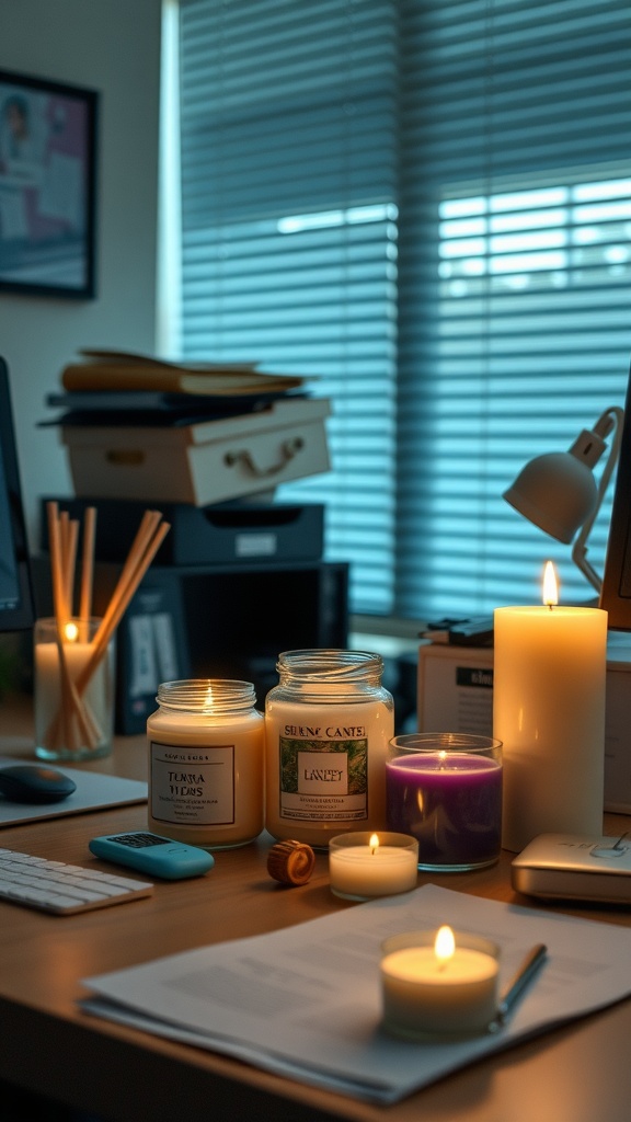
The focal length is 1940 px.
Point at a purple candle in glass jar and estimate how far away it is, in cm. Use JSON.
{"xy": [447, 798], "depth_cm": 141.3}
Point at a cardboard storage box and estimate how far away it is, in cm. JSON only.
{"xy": [199, 455], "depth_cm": 217.3}
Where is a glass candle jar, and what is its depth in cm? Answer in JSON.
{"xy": [325, 746], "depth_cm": 143.5}
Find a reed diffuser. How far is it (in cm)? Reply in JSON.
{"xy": [82, 637], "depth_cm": 188.8}
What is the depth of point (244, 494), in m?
2.243
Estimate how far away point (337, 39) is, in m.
2.779
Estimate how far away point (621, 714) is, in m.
1.619
